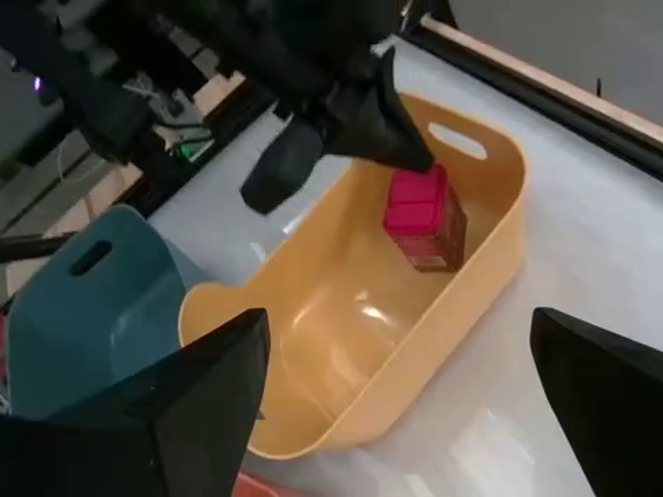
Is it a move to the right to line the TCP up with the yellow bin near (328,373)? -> nope
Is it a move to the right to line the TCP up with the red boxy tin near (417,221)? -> yep
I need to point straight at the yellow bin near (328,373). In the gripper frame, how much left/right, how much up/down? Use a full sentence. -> To center the yellow bin near (328,373) on the tool axis, the gripper moves 4.2cm left and 20.2cm down.
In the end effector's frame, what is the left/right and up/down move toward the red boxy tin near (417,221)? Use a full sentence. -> In the gripper's own frame, pointing the fingers straight at the red boxy tin near (417,221) calls for a shift of 3.5cm right and 4.9cm down.
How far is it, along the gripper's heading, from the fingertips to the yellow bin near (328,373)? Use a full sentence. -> Moving straight along its axis, the tool tip reaches the level of the yellow bin near (328,373) after 26.0cm.
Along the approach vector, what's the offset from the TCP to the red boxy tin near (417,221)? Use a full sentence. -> Along the gripper's pointing direction, the red boxy tin near (417,221) lies ahead of the fingertips by 24.8cm.
